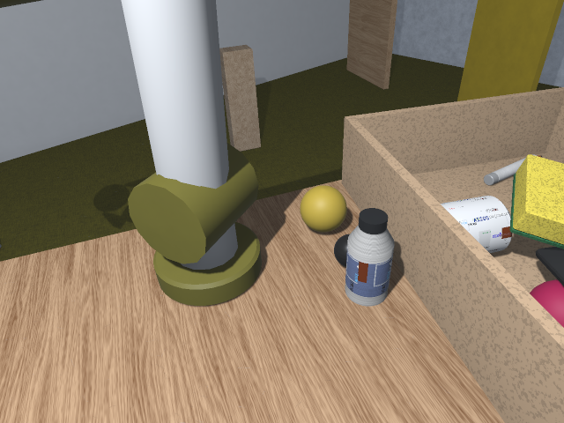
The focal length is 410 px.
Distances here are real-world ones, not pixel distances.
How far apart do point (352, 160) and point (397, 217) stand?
0.152 metres

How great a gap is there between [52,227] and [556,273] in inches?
80.49

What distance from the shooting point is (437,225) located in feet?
1.351

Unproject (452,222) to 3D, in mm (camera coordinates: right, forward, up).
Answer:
(167, 398, -11)

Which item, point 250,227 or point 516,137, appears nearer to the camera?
point 250,227

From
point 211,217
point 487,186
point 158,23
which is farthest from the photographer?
point 487,186

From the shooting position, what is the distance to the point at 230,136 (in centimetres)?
250.2

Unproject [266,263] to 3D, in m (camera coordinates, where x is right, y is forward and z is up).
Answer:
(-0.020, 0.539, -0.070)

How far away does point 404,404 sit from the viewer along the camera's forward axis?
37.4 centimetres

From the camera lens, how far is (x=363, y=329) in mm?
445

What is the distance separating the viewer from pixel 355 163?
2.016ft

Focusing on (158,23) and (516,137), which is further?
(516,137)

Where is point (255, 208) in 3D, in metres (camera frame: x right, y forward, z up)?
(-0.043, 0.647, 0.005)

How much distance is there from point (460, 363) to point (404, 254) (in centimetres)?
13.9

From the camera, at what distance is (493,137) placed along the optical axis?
698 mm

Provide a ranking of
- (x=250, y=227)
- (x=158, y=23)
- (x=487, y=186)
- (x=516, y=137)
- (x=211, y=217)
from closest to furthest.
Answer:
1. (x=158, y=23)
2. (x=211, y=217)
3. (x=250, y=227)
4. (x=487, y=186)
5. (x=516, y=137)

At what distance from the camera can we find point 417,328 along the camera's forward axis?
0.443 meters

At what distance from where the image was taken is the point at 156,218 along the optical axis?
43.4cm

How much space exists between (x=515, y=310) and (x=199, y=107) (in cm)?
31.7

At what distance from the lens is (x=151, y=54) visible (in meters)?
0.340

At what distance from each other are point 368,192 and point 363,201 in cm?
2.9

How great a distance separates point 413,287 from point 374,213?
122 mm

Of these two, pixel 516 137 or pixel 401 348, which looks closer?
pixel 401 348
